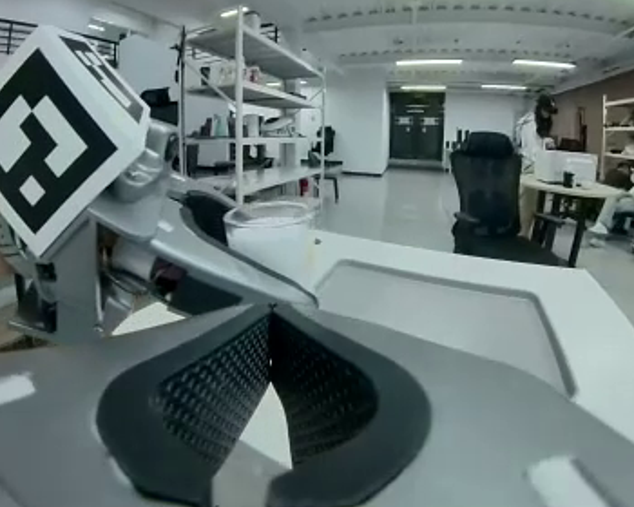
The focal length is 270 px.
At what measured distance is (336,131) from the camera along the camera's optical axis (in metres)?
5.298

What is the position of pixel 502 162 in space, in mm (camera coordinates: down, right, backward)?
(-515, 1202, -1541)

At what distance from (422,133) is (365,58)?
197.8 cm

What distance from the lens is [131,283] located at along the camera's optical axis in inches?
4.85

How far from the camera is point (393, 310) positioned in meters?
0.426

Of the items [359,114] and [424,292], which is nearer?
[424,292]

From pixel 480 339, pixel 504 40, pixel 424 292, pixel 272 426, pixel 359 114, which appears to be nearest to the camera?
pixel 272 426

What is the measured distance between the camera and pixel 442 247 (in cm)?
270.4

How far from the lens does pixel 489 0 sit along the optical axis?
2169 millimetres

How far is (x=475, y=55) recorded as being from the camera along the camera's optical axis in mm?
3964

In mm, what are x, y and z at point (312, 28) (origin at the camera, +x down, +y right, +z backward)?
(-3208, 26, -3089)

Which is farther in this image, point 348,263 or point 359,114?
point 359,114

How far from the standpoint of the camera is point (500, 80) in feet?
14.805

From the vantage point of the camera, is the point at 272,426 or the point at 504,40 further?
the point at 504,40

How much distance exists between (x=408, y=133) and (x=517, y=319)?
584.2cm

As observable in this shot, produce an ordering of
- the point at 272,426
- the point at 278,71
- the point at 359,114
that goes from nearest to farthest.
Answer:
1. the point at 272,426
2. the point at 278,71
3. the point at 359,114

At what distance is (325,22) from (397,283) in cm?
414.7

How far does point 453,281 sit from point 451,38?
5.160 m

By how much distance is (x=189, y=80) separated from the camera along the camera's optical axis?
1625 millimetres

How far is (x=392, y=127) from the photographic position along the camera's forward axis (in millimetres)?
5372

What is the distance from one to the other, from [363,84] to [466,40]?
210.8 cm

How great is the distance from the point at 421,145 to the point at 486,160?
4.348 meters

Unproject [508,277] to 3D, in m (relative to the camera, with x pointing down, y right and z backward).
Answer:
(0.066, 0.391, -0.530)
